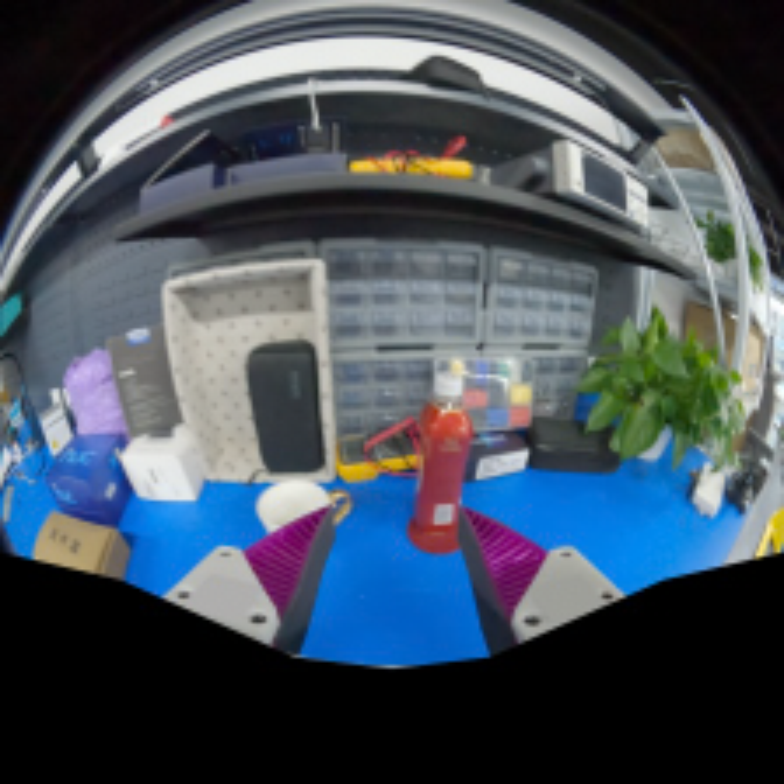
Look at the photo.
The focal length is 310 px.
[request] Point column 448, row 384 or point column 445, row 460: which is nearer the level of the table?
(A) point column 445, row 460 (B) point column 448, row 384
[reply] A
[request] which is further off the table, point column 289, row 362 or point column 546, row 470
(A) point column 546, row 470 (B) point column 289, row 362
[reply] B
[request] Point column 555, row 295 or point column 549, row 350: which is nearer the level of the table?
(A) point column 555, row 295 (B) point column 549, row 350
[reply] B
